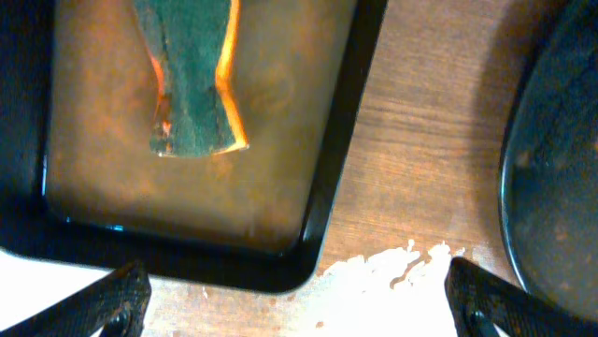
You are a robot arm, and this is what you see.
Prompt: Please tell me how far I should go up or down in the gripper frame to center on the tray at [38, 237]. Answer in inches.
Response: 1.7 down

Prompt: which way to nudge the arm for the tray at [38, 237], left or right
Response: left

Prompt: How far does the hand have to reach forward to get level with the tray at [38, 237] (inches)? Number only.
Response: 2.9

